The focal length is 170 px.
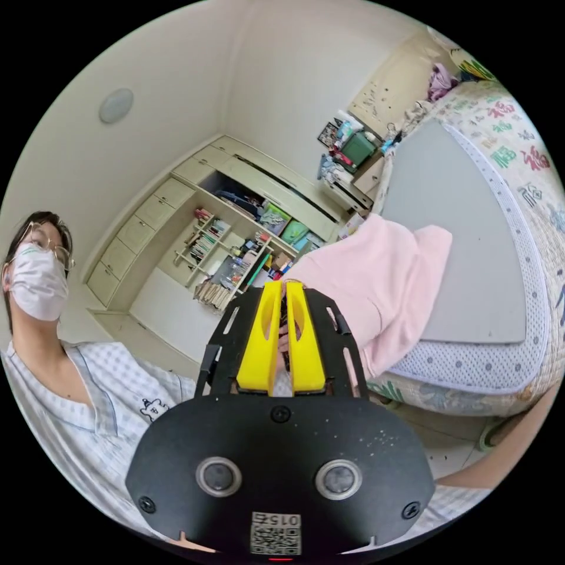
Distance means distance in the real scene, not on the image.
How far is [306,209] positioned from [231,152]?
159.1cm

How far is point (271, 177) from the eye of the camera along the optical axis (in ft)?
7.511

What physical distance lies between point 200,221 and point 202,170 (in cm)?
80.8

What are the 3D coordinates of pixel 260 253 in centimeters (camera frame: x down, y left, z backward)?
(-42.3, 29.1, -208.0)

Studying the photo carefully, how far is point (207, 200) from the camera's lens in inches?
83.59

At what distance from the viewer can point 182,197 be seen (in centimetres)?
191.9

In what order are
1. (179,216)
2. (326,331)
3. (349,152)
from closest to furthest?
(326,331), (349,152), (179,216)

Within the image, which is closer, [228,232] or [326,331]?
[326,331]

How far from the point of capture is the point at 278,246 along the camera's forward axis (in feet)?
7.242

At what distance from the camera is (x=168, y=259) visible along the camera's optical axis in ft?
7.284

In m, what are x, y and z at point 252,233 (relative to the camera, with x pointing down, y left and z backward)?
(-0.772, 0.451, -2.321)

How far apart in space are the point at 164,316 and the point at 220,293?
1085 mm

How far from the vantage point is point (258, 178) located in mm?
2204

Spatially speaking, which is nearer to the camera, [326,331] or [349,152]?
[326,331]

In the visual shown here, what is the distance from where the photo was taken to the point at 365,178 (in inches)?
56.10

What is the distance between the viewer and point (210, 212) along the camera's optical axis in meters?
2.375

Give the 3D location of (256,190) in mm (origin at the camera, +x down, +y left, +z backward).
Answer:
(-1385, 383, -2173)

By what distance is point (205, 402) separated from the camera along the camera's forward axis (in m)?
0.046

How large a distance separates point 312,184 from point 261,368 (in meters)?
2.920

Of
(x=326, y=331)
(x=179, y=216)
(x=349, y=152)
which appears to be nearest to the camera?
(x=326, y=331)

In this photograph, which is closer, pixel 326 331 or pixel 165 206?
pixel 326 331

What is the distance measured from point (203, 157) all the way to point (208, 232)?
4.109 feet

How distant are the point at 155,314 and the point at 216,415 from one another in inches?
108.23
